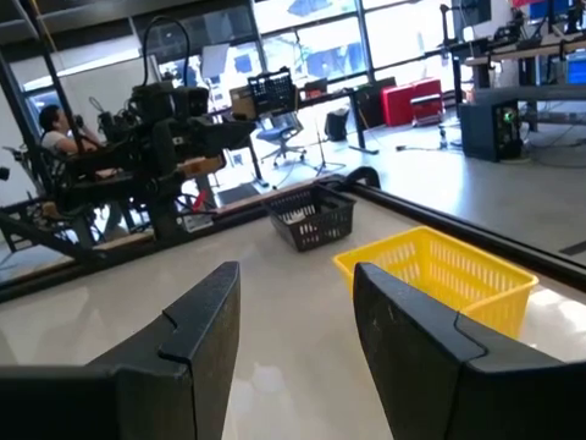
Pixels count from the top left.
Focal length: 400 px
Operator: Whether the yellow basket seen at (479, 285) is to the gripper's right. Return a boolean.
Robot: True
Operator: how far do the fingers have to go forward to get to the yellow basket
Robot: 0.223 meters forward.
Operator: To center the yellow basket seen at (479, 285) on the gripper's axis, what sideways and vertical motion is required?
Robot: 0.182 meters right, then 0.129 meters down.
